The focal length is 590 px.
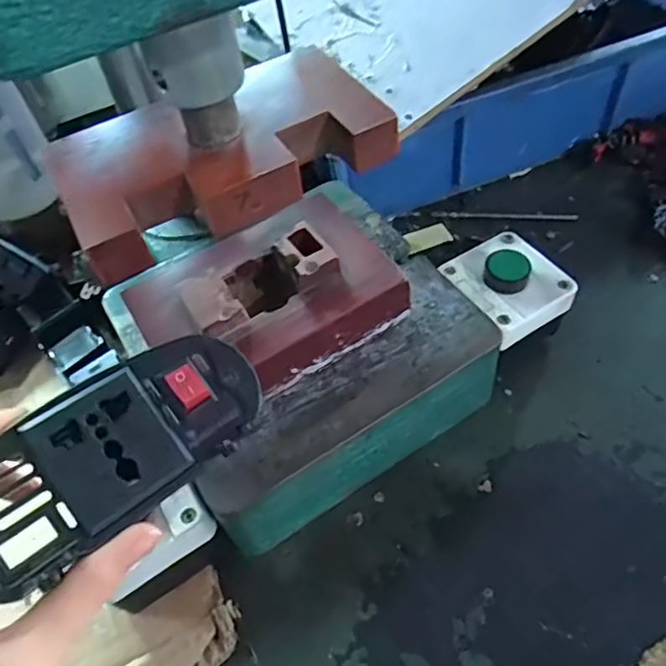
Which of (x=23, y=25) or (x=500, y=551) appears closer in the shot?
(x=23, y=25)

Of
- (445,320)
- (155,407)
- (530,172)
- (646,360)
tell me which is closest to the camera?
(155,407)

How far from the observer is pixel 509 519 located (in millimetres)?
344

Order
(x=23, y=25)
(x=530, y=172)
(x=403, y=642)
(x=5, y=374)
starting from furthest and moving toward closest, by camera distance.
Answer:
(x=530, y=172), (x=5, y=374), (x=403, y=642), (x=23, y=25)

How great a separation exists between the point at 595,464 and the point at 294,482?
184 mm

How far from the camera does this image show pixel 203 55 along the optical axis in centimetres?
21.7

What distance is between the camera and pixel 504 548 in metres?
0.335

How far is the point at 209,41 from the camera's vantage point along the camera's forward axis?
0.214 meters

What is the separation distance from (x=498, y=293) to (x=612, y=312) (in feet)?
0.352

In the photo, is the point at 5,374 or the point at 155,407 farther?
the point at 5,374

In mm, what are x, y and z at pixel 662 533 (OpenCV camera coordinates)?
(183, 112, 326)

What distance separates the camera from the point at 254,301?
1.190 ft

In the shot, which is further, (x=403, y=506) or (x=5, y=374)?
(x=5, y=374)

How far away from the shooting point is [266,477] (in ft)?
1.015

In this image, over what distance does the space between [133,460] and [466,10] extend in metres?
0.344

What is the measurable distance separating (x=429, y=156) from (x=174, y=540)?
338 mm

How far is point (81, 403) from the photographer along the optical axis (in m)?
0.197

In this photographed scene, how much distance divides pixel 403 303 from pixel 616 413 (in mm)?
159

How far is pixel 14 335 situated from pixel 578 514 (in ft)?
1.291

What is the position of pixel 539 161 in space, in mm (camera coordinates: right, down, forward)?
(183, -152, 520)

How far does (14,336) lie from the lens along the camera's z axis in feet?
1.385

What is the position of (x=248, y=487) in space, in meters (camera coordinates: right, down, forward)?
(-0.044, 0.081, 0.307)

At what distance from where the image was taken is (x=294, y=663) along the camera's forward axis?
1.016 feet
